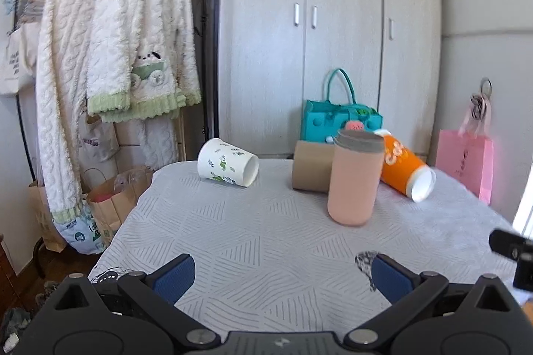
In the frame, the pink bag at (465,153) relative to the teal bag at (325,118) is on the right.
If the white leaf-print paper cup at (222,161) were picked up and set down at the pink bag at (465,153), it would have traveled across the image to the right.
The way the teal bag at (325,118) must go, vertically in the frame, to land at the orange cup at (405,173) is down.
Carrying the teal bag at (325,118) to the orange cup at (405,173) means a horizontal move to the right in the frame.
